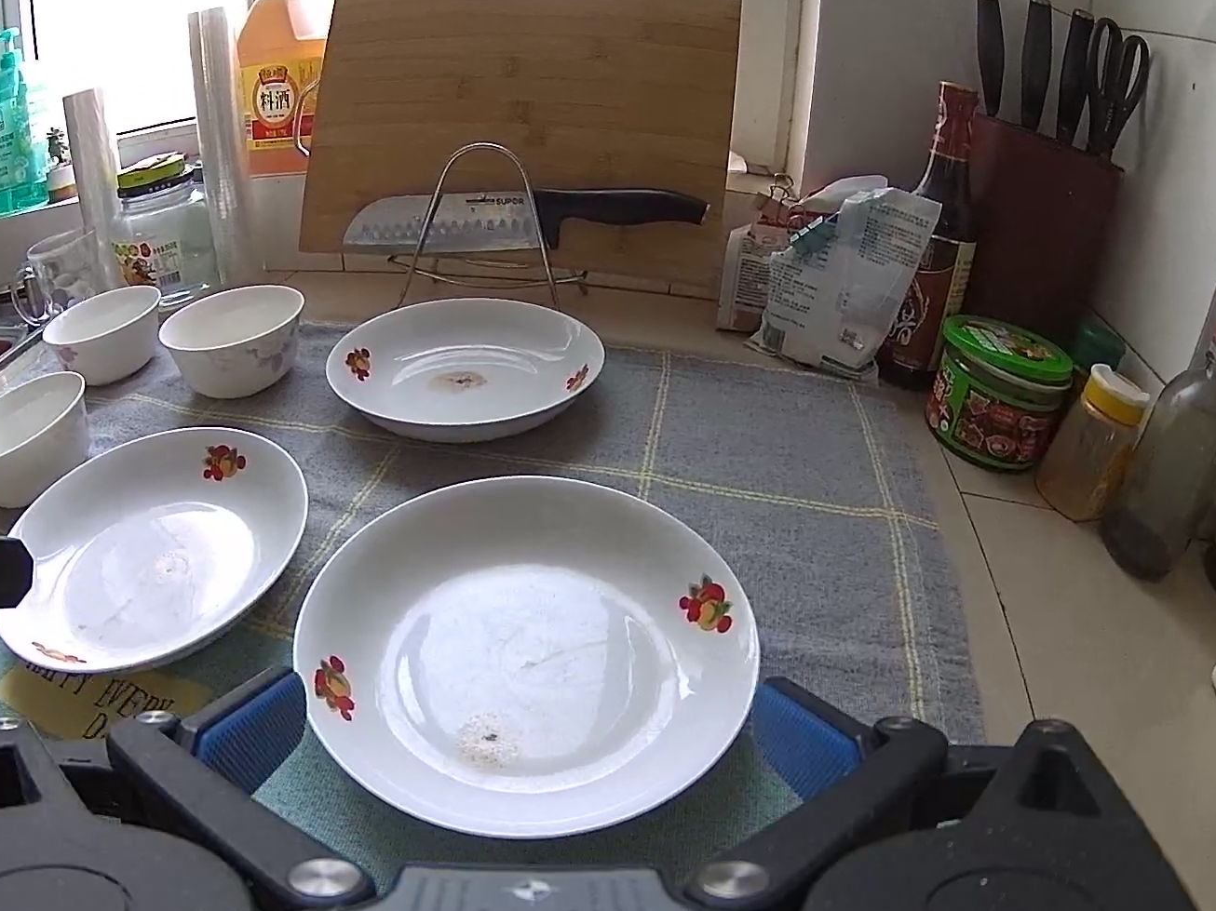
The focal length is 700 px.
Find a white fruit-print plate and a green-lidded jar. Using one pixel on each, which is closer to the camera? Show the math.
White fruit-print plate: at (520, 653), depth: about 28.4 cm
Green-lidded jar: at (1002, 381), depth: about 36.2 cm
Comparison: 28.4 < 36.2
Closer: white fruit-print plate
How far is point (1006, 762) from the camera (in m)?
0.068
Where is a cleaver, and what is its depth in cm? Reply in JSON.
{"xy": [490, 221], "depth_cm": 50.0}
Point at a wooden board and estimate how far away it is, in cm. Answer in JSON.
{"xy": [603, 82], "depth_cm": 45.7}
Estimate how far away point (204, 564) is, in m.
0.322
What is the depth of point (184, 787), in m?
0.067
